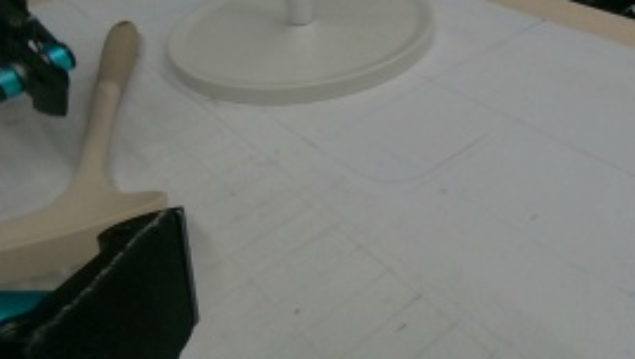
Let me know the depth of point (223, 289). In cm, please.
22.9 cm.

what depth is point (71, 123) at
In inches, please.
14.2 in.

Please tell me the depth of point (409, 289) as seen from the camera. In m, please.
0.214 m.

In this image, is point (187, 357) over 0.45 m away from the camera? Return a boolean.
False

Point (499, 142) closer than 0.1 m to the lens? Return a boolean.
False

